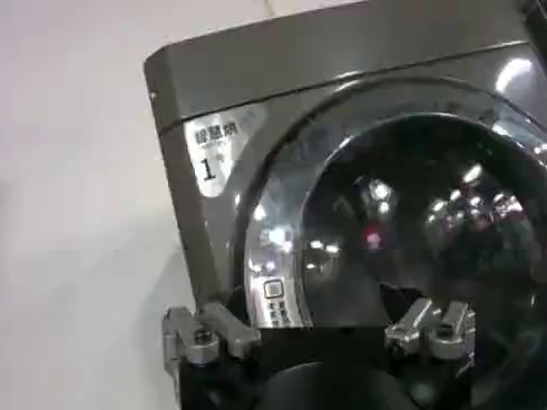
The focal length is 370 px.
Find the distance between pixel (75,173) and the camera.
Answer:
1312 millimeters
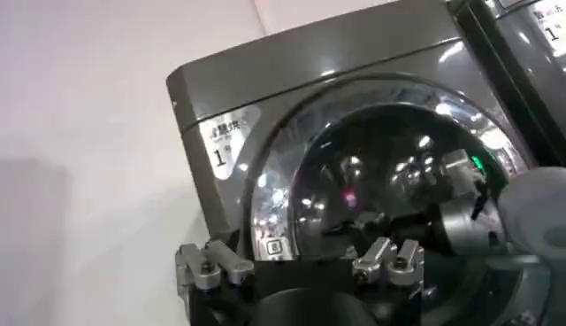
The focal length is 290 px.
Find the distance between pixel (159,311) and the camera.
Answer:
1169 millimeters
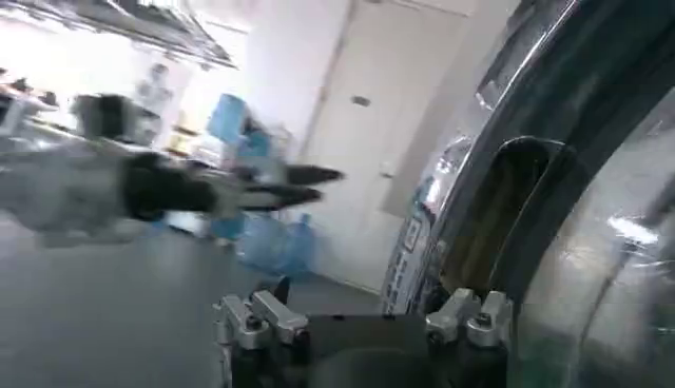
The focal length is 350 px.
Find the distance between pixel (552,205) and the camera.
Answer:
237 millimeters
